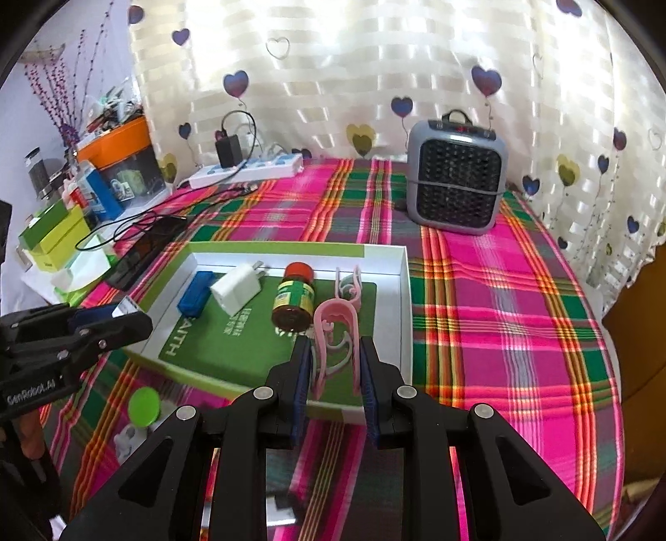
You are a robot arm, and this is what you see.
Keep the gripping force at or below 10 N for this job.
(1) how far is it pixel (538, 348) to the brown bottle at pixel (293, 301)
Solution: Close to 21.6 cm.
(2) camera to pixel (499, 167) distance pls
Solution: The camera is 21.1 cm from pixel (499, 167).
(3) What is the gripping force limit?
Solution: The gripping force limit is 10 N.
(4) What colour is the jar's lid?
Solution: Red
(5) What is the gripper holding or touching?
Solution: Possibly the pink clip
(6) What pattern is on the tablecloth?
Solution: Multicoloured plaid
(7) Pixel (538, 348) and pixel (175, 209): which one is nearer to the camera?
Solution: Pixel (538, 348) is nearer the lens.
